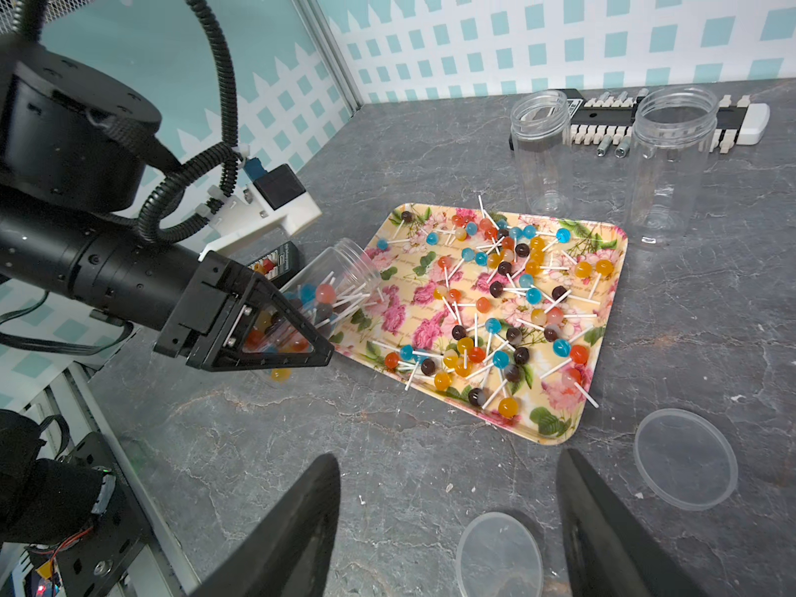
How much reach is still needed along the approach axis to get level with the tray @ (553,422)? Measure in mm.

127 millimeters

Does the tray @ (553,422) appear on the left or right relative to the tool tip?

right

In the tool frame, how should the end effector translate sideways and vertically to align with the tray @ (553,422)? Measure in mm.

83 millimeters to the right; 114 millimeters down

